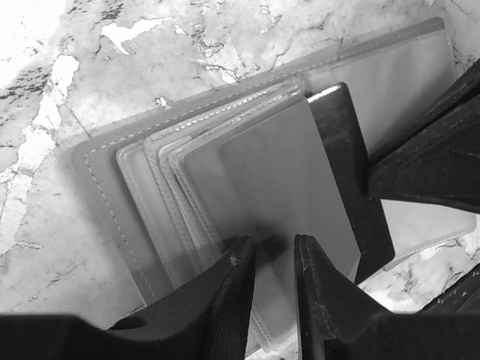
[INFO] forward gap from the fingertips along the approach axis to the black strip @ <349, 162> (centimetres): 3.3
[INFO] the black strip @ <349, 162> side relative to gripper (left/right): right
